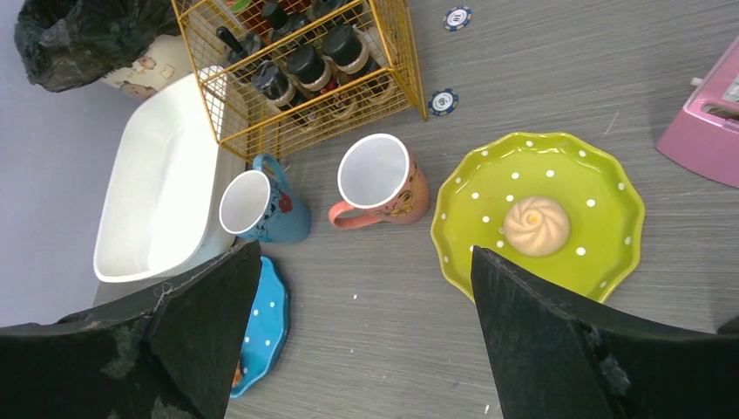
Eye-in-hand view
In the picture, would the pink mug be moved right or left to get to the green plate located at (545, 165)? Return JSON.

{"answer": "right"}

The poker chip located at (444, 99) stays where it is. Does the dark bottle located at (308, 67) need to be moved left or right to reach it? Return JSON.

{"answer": "right"}

Would going 300mm forward leave the gripper's fingertips short of the pink mug? Return JSON.

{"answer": false}

